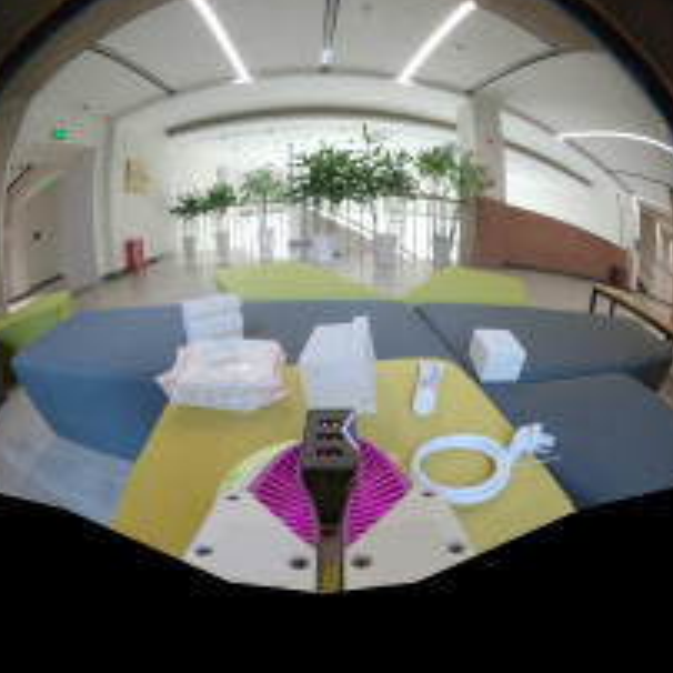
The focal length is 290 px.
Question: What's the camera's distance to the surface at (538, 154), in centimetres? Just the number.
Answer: 437

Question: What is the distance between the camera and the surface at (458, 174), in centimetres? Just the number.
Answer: 355

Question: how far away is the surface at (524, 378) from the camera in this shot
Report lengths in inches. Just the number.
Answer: 18

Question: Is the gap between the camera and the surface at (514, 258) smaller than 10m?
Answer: yes

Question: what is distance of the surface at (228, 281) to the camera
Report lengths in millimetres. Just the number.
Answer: 1168

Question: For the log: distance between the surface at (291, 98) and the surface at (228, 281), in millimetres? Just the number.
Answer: 5011

